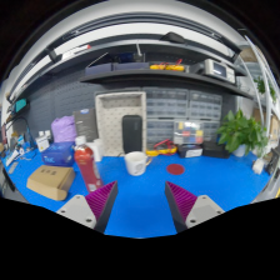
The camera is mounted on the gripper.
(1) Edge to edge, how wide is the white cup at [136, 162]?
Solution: About 8.3 cm.
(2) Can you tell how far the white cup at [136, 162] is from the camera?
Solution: The depth is 42.6 cm.
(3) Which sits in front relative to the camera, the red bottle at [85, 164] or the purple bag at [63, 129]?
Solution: Closer: the red bottle
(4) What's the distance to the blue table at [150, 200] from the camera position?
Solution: 33.6 cm.
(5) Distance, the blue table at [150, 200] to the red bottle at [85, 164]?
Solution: Close to 24.7 cm.
